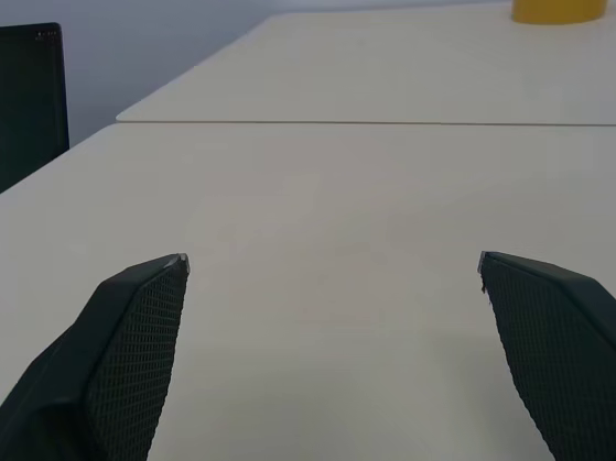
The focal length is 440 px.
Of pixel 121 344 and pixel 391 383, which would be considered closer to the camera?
pixel 121 344

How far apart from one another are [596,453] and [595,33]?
44.1 centimetres

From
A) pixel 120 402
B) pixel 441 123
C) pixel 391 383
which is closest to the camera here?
pixel 120 402

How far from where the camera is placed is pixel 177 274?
0.096 m

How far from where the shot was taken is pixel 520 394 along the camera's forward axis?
86 millimetres

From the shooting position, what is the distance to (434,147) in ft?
0.809

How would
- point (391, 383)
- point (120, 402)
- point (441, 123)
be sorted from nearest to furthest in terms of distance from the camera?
point (120, 402)
point (391, 383)
point (441, 123)

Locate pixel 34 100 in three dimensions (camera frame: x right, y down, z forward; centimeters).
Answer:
(-33.3, -15.9, 51.8)

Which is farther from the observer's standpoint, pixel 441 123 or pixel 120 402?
pixel 441 123

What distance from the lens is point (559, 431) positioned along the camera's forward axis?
0.074m

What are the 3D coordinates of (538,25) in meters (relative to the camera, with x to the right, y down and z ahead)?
(0.229, -0.204, 0.429)

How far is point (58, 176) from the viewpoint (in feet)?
0.946

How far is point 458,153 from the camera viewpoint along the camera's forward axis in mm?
238

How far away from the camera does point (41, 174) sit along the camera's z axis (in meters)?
0.297

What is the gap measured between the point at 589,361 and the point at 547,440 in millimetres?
20

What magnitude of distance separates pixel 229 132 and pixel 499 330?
0.250m

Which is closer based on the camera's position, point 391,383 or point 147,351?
point 147,351

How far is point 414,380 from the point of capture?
115mm

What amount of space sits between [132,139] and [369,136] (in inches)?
7.13

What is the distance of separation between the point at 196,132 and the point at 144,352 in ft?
0.866

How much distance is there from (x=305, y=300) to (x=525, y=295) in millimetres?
85

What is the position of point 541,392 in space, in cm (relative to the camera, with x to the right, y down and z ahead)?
(4.2, 2.9, 7.9)

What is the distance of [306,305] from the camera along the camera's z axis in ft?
0.507
